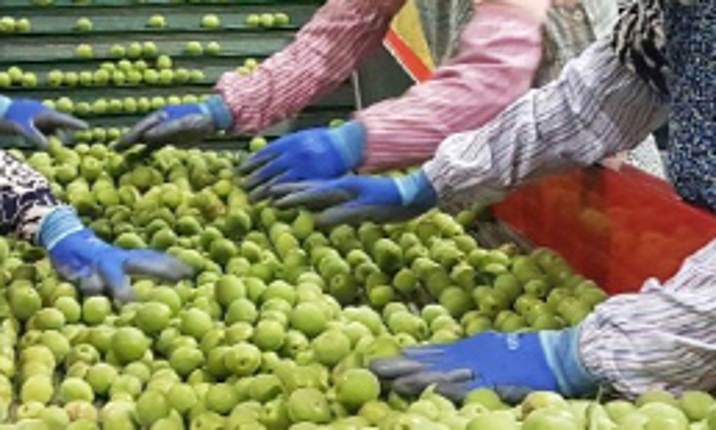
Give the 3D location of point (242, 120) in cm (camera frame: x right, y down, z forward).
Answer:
(-29, -24, 324)

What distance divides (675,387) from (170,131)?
5.40 ft

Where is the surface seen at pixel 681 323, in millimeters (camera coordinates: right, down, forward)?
(402, 133, 1645)

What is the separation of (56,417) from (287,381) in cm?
34

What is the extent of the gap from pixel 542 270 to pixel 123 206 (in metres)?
0.98

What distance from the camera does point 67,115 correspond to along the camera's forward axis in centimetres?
351

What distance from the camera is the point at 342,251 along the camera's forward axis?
2.60 meters

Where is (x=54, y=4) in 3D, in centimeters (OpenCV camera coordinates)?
(-101, -70, 416)

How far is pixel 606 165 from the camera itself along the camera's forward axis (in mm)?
2396

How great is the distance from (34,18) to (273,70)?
1254 millimetres

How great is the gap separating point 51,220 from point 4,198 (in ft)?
0.36

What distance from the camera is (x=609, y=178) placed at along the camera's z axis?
2.37 metres

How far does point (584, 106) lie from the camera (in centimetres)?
231

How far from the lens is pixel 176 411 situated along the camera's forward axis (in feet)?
6.29

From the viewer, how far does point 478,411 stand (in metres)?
1.57

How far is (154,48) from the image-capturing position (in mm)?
4095

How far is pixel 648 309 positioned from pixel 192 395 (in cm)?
68

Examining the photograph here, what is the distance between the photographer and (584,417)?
1527 mm
